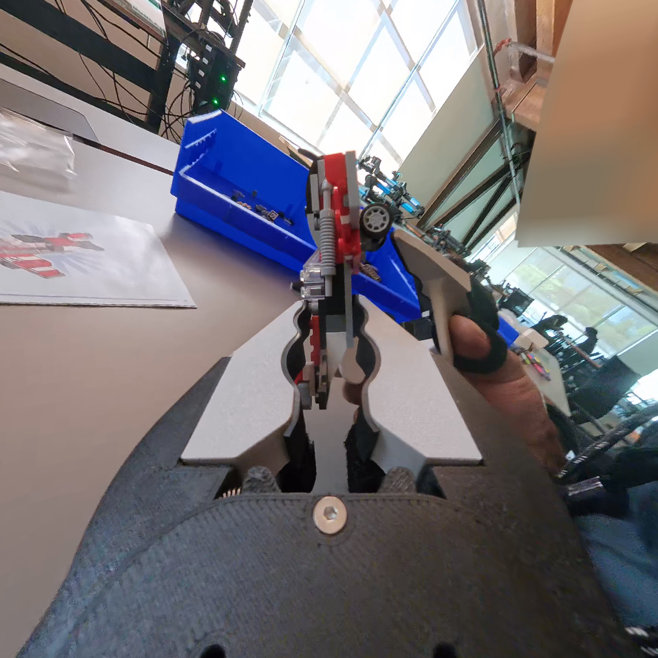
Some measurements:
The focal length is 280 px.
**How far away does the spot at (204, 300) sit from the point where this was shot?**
about 0.259 meters

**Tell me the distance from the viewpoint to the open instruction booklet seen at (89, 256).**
about 0.217 meters

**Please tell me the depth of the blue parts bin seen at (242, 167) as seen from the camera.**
about 0.547 meters

